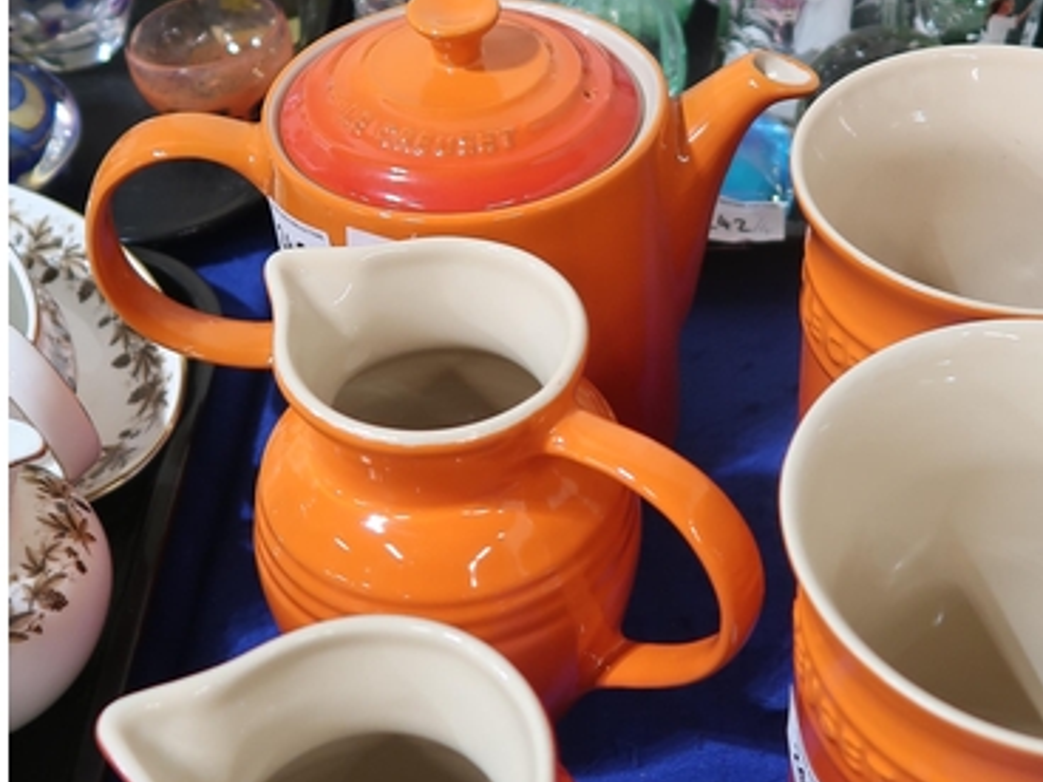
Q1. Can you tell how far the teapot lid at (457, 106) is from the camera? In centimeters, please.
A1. 59.1

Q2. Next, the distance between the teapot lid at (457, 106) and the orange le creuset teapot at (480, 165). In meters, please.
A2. 0.020

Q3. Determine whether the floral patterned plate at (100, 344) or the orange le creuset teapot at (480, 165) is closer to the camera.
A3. orange le creuset teapot

